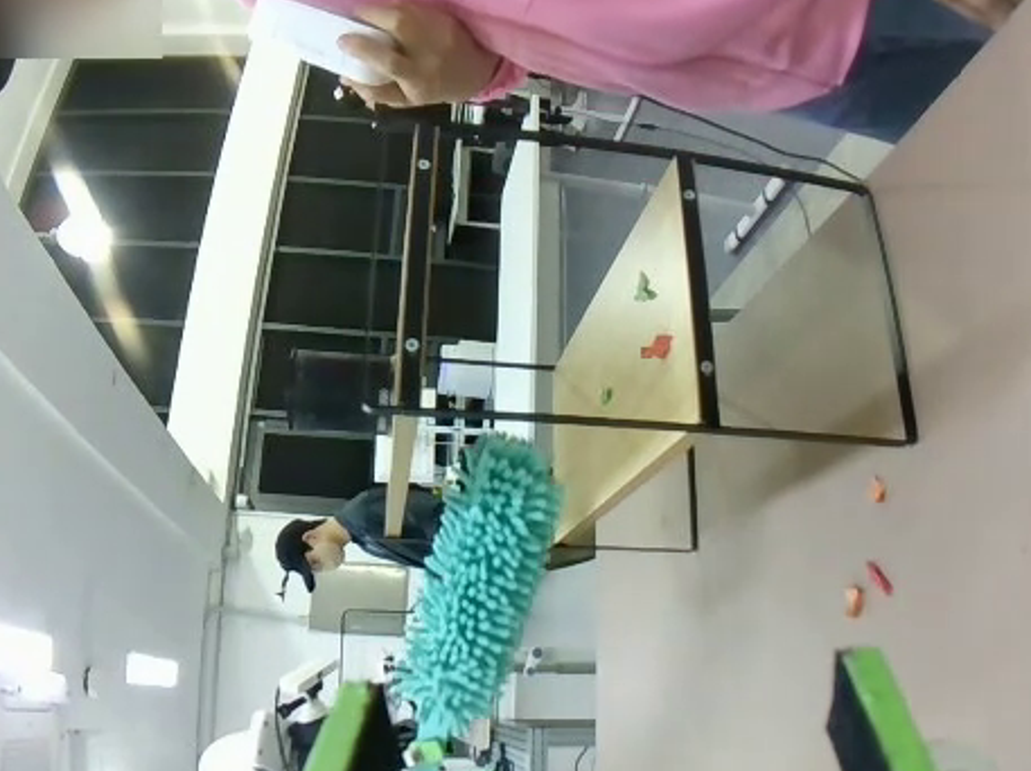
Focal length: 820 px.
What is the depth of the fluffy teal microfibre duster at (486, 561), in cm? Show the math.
Physical span ≈ 26.6 cm
Opposite edges: (435, 738), (522, 441)
Apparent span = √((522 - 435)² + (738 - 441)²) = 309 px
Distance = focal length × physical span / apparent span = 820 × 26.6 / 309 = 70.6 cm
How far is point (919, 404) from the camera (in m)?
0.52
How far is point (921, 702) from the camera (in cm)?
47.9
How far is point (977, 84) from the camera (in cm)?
44.0
